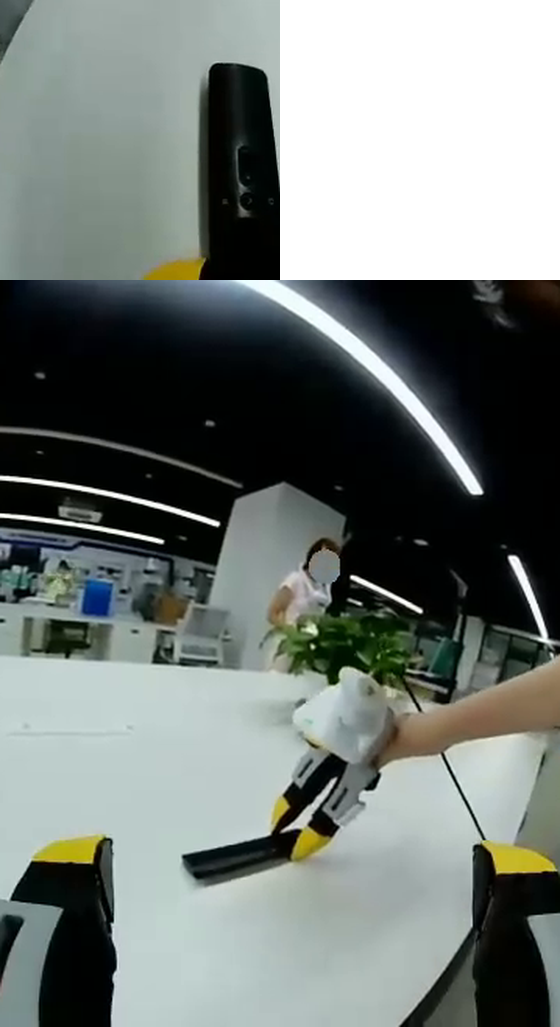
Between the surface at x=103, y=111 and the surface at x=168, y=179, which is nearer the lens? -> the surface at x=168, y=179
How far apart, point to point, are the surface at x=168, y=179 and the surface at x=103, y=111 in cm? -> 6.8 centimeters
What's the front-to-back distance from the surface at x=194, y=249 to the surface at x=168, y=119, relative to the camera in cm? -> 3.6 centimeters
